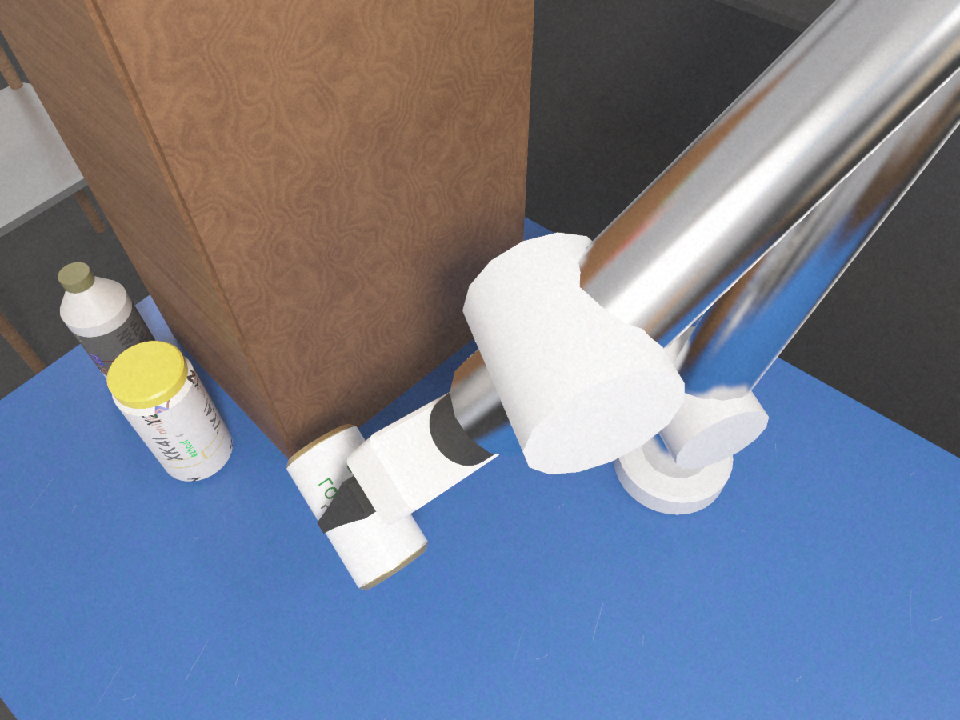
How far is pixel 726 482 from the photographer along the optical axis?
74.0 cm

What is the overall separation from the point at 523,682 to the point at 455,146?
1.526 ft

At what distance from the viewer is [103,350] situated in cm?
78.7

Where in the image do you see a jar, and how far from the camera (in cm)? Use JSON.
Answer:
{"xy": [170, 410], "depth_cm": 66.5}

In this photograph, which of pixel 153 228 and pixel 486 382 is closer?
pixel 486 382

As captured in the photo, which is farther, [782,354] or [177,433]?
[782,354]

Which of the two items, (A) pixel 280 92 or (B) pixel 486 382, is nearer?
(B) pixel 486 382

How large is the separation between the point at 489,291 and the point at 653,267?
0.276 ft

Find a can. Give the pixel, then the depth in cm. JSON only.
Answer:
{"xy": [361, 539], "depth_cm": 58.2}

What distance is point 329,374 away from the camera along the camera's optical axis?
0.704 metres

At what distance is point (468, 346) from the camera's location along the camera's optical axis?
0.864m

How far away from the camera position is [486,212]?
2.402ft

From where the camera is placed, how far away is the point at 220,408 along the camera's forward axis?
82.0 centimetres

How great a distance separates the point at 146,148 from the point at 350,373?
0.318 metres

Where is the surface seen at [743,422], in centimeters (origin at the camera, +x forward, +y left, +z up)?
(62.7, -22.1, -5.3)

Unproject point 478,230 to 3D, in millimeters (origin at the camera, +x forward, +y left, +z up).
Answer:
(741, 1, 129)

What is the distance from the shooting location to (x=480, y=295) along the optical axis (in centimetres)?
39.3

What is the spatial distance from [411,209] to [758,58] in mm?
488

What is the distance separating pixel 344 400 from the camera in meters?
0.749
